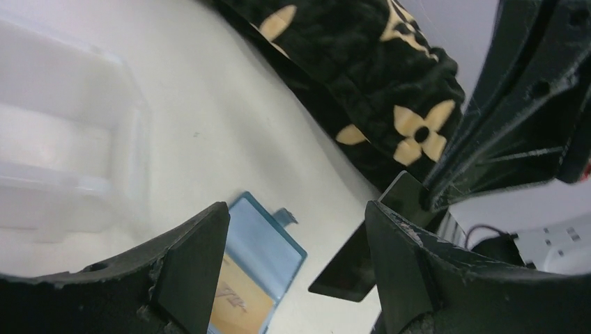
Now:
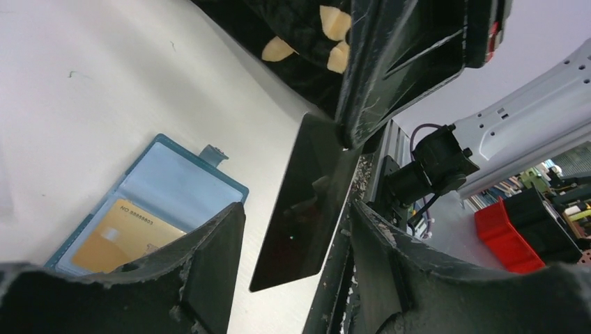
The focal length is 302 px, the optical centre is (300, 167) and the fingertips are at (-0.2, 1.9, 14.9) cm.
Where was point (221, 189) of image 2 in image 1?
[285, 248]
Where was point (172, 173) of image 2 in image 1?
[250, 226]
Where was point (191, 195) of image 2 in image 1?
[261, 248]
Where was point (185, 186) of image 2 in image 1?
[258, 240]
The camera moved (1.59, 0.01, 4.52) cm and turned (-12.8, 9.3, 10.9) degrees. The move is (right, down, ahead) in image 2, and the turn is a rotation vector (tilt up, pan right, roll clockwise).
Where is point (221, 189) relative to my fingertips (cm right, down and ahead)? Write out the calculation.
Same point in image 1: (285, 248)
Lens distortion: small
Corrected for the turn = (285, 248) rotated by (12.8, -9.3, -10.9) degrees = (246, 186)
Shift in x = 246 - 221 = 25 px
Pixels from centre = 246 - 300 = -54 px
Depth = (focal length · move right - pixels from centre · move ahead) / shift = (302 · 1.59 - (-54) · 4.52) / 25 = (480.18 - (-244.08)) / 25 = 724.26 / 25 = 29.0 cm
Right of the camera = (x - centre x) · depth / focal length = (221 - 300) · 29.0 / 302 = -7.6 cm
Down from the camera = (y - centre y) · depth / focal length = (189 - 167) · 29.0 / 302 = 2.1 cm
Offset = (right, down, depth) - fingertips = (-7.6, 2.1, 29.0) - (-0.2, 1.9, 14.9) = (-7.4, 0.2, 14.1) cm
Would closing now pinch that exact spot? no
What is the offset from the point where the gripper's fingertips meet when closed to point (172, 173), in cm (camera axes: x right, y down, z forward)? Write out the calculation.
Same point in image 1: (250, 226)
Lens distortion: small
Corrected for the turn = (250, 226) rotated by (12.8, -9.3, -10.9) degrees = (206, 172)
Shift in x = 206 - 172 = 34 px
Pixels from centre = 206 - 300 = -94 px
Depth = (focal length · move right - pixels from centre · move ahead) / shift = (302 · 1.59 - (-94) · 4.52) / 34 = (480.18 - (-424.88)) / 34 = 905.06 / 34 = 26.6 cm
Right of the camera = (x - centre x) · depth / focal length = (172 - 300) · 26.6 / 302 = -11.3 cm
Down from the camera = (y - centre y) · depth / focal length = (173 - 167) · 26.6 / 302 = 0.5 cm
Offset = (right, down, depth) - fingertips = (-11.3, 0.5, 26.6) - (-0.2, 1.9, 14.9) = (-11.1, -1.4, 11.7) cm
Would closing now pinch that exact spot? no
